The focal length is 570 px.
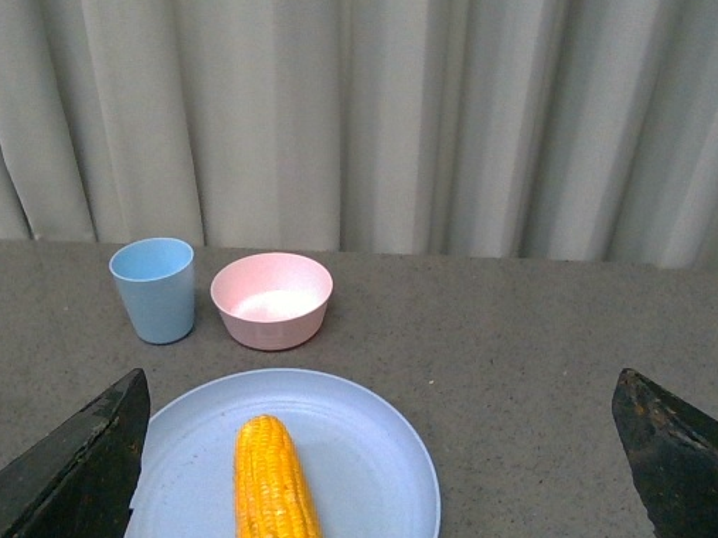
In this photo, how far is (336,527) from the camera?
0.38 meters

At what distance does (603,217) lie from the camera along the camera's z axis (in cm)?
69.0

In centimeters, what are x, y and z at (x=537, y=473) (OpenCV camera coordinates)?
(13.2, 15.2, 43.1)

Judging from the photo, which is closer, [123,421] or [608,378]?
[123,421]

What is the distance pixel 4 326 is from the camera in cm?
55.9

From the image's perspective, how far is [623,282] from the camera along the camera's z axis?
66.5 centimetres

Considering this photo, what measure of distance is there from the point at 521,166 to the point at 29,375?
556 millimetres

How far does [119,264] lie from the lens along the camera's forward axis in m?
0.53

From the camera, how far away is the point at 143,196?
2.149 feet

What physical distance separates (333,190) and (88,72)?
303 millimetres

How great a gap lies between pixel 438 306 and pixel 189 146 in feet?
1.10

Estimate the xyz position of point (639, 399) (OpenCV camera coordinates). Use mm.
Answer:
(46, 22, 96)

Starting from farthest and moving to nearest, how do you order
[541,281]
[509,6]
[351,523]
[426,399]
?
[541,281] → [509,6] → [426,399] → [351,523]

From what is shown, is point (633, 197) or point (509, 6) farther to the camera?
point (633, 197)

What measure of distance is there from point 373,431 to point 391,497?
0.179 feet

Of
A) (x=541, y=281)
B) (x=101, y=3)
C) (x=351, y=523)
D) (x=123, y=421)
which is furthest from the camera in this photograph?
(x=541, y=281)

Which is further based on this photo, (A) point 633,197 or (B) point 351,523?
(A) point 633,197

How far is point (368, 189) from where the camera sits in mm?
682

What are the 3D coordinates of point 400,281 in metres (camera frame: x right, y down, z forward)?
(0.046, 0.014, 0.654)

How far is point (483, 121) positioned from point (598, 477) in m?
0.39

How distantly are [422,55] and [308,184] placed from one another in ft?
0.62

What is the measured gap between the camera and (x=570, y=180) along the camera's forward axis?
0.67 meters

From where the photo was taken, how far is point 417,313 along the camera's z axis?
60.0 centimetres
